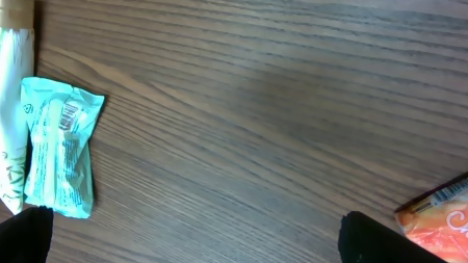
Q: Turn the image a quarter turn anticlockwise: which of the teal packet at pixel x=60, y=147 or the gold cap at pixel x=4, y=12 is then nearer the right-hand edge?
A: The teal packet.
Q: Sliding the teal packet at pixel x=60, y=147 straight sideways out of the frame, which way is the shorter trip, right or left?
A: Left.
